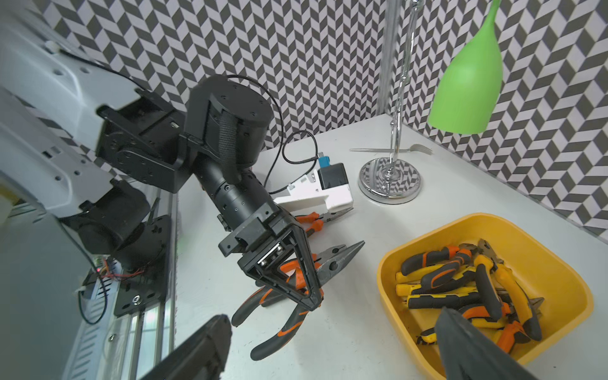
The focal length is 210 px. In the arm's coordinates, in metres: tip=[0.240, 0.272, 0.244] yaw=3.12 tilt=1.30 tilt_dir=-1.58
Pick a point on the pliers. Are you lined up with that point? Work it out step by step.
Pliers: at (334, 257)
Spot straight below the gripper: below the image
Offset right in the image ≈ 0.013 m
Offset up in the image ≈ 0.092 m
Image right, in the arm's axes = (cos(yaw), sin(yaw)) = (cos(3.12), sin(3.12)) = (-1.000, 0.022)
Image up, in the arm's axes = (-sin(yaw), cos(yaw)) = (-0.022, -1.000)
Move = offset right × image right + offset up × image up = 0.013 × (-1.000, 0.022) + 0.092 × (-0.022, -1.000) = (-0.015, -0.092) m
New position = tip + move = (0.240, 0.272) + (-0.015, -0.092) = (0.225, 0.180) m
Distance to move = √((-0.015)² + (-0.092)²) = 0.093 m
Lined up (within 0.02 m)? 0.093 ≥ 0.02, so no
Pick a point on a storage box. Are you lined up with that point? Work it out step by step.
Storage box: at (547, 279)
Spot straight below the gripper: below the image
Offset right in the image ≈ 0.308 m
Offset up in the image ≈ 0.112 m
Image right, in the arm's axes = (cos(yaw), sin(yaw)) = (cos(3.12), sin(3.12)) = (-1.000, 0.022)
Image up, in the arm's axes = (-sin(yaw), cos(yaw)) = (-0.022, -1.000)
Move = offset right × image right + offset up × image up = 0.308 × (-1.000, 0.022) + 0.112 × (-0.022, -1.000) = (-0.310, -0.105) m
New position = tip + move = (0.240, 0.272) + (-0.310, -0.105) = (-0.070, 0.167) m
Distance to move = √((-0.310)² + (-0.105)²) = 0.327 m
Lined up (within 0.02 m)? 0.327 ≥ 0.02, so no
